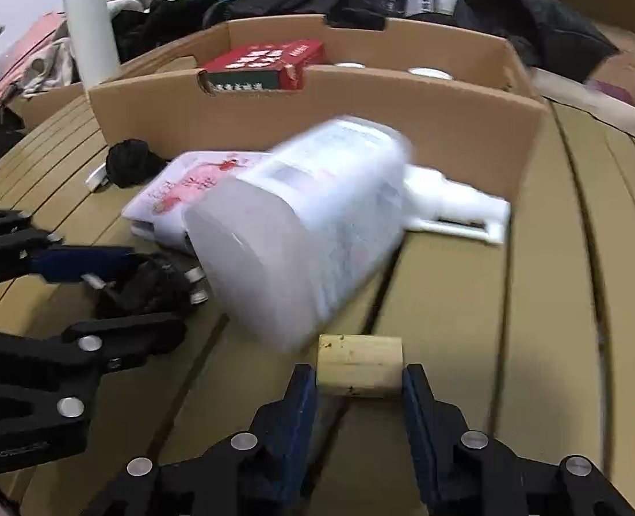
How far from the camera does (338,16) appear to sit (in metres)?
0.458

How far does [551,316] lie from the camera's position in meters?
0.138

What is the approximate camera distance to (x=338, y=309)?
0.486ft

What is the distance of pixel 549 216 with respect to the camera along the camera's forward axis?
0.184 metres

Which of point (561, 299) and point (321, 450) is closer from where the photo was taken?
point (321, 450)

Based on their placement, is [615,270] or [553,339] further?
[615,270]

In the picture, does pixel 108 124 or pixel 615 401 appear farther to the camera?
pixel 108 124

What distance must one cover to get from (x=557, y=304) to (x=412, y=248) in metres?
0.079

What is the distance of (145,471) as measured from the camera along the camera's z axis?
6.3 cm

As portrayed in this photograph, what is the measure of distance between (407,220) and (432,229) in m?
0.014

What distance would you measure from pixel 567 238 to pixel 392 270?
0.113 m

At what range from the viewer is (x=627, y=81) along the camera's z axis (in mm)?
349

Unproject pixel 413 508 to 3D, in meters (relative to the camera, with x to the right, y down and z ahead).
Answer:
(0.030, 0.083, 0.093)

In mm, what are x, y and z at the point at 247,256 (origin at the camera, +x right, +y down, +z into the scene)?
(-19, -1, 96)

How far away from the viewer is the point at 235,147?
0.688 ft

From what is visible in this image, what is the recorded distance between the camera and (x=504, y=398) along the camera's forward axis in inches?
4.55

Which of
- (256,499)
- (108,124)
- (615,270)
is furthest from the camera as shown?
(108,124)

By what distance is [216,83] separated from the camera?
27.9cm

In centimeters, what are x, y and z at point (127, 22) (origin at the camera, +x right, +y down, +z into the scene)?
(-41.2, -49.3, 53.9)

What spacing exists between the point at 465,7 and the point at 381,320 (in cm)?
42.6

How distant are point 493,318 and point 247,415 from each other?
11.0 centimetres

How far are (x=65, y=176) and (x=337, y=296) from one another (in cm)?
28.9

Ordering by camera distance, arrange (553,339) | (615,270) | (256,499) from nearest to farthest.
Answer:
1. (256,499)
2. (553,339)
3. (615,270)
